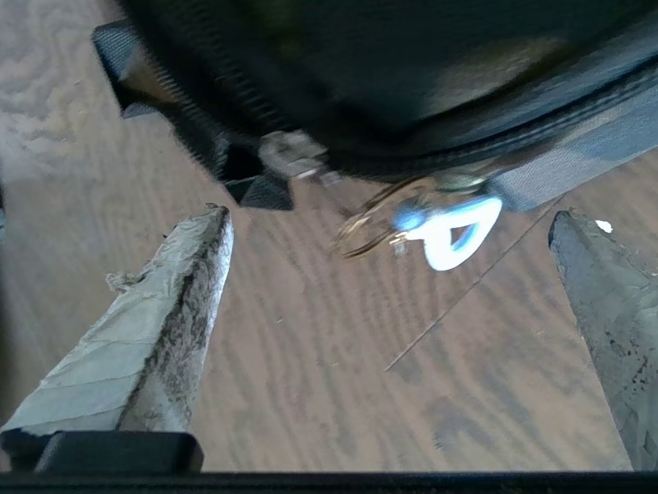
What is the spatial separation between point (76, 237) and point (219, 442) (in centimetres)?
20.6

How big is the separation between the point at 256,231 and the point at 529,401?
18.2 cm

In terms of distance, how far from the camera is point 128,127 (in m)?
0.339

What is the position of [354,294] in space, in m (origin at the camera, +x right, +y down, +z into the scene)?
(0.015, 0.027, 0.251)

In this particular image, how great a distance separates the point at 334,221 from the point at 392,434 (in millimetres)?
124

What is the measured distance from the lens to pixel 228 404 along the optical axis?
0.983 feet

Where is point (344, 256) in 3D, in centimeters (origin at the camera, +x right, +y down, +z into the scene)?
(0.9, 0.5, 25.3)

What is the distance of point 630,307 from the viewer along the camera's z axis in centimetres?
8.1

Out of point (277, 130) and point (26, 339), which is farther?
point (26, 339)

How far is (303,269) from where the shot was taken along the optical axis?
26.7cm

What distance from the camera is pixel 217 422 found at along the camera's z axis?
305 mm

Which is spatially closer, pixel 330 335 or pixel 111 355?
pixel 111 355

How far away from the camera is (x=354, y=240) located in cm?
25.0

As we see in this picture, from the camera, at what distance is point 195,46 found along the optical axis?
0.263 ft

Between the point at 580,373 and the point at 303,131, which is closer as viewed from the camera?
the point at 303,131

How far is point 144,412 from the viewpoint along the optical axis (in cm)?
7.2

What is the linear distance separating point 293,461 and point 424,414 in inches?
3.78
